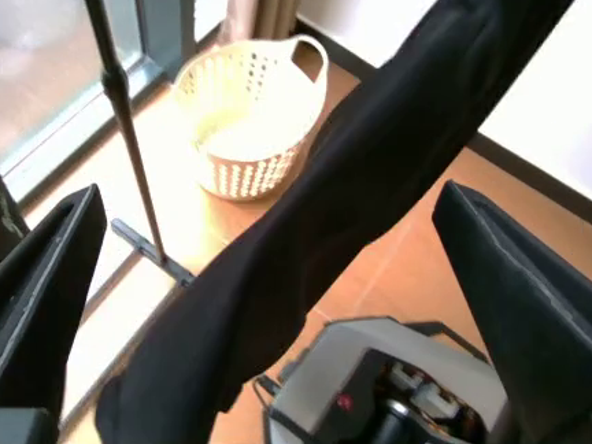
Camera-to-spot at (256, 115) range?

1.48 meters

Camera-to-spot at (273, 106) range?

1.43 meters

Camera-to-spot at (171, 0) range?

1.19 meters

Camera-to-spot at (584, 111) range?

1.34 meters

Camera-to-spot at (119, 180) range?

1.38 meters

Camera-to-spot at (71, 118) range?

1.38 meters

